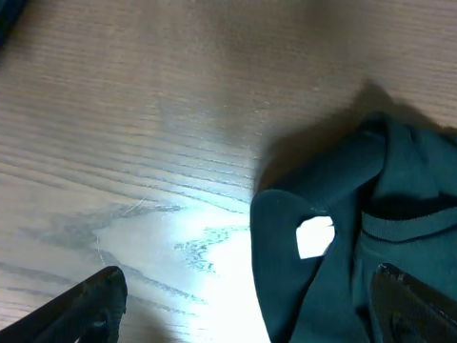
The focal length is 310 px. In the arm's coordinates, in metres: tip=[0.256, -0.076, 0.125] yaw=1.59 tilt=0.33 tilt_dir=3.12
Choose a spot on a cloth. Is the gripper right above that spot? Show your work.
Cloth: at (433, 198)
Going straight down, the gripper lands at: (245, 194)
Offset right in the picture ≈ 0.127 m
Offset up in the picture ≈ 0.003 m
Picture right, in the arm's axes = (cos(yaw), sin(yaw)) = (cos(1.59), sin(1.59)) = (-0.019, 1.000)
Picture up, in the arm's axes = (-sin(yaw), cos(yaw)) = (-1.000, -0.019)
Move = offset right * picture right + offset up * picture up = 0.127 * (-0.019, 1.000) + 0.003 * (-1.000, -0.019) = (-0.005, 0.127) m
Target = tip + move = (0.256, -0.076) + (-0.005, 0.127) = (0.251, 0.051) m
Length of the move = sqrt((-0.005)^2 + 0.127^2) = 0.127 m
Lined up (within 0.02 m)? 0.127 >= 0.02, so no
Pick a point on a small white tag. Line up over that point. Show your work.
Small white tag: at (315, 232)
Going straight down, the gripper lands at: (245, 194)
Offset right in the picture ≈ 0.051 m
Offset up in the picture ≈ -0.027 m
Picture right, in the arm's axes = (cos(yaw), sin(yaw)) = (cos(1.59), sin(1.59)) = (-0.019, 1.000)
Picture up, in the arm's axes = (-sin(yaw), cos(yaw)) = (-1.000, -0.019)
Move = offset right * picture right + offset up * picture up = 0.051 * (-0.019, 1.000) + (-0.027) * (-1.000, -0.019) = (0.026, 0.052) m
Target = tip + move = (0.256, -0.076) + (0.026, 0.052) = (0.282, -0.024) m
Length of the move = sqrt(0.026^2 + 0.052^2) = 0.058 m
Lined up before the move (within 0.02 m)? 0.058 >= 0.02, so no
